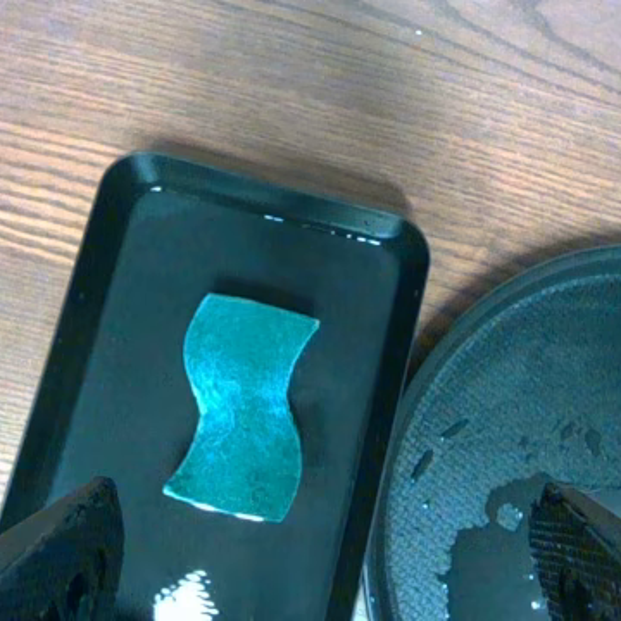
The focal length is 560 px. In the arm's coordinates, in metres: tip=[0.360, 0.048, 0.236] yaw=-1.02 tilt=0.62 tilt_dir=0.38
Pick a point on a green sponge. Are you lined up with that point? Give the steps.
Green sponge: at (238, 475)
Where the gripper would land, going straight down: (279, 430)
Offset right in the image ≈ -0.021 m
Offset up in the image ≈ -0.023 m
Image right, in the arm's axes = (cos(yaw), sin(yaw)) = (cos(-1.02), sin(-1.02)) = (0.523, -0.852)
Image up, in the arm's axes = (-sin(yaw), cos(yaw)) = (0.852, 0.523)
Move = offset right × image right + offset up × image up = -0.021 × (0.523, -0.852) + (-0.023) × (0.852, 0.523) = (-0.031, 0.006) m
Target = tip + move = (0.360, 0.048) + (-0.031, 0.006) = (0.329, 0.054) m
Length of the move = √((-0.031)² + 0.006²) = 0.032 m
Lined up (within 0.02 m)? 0.032 ≥ 0.02, so no
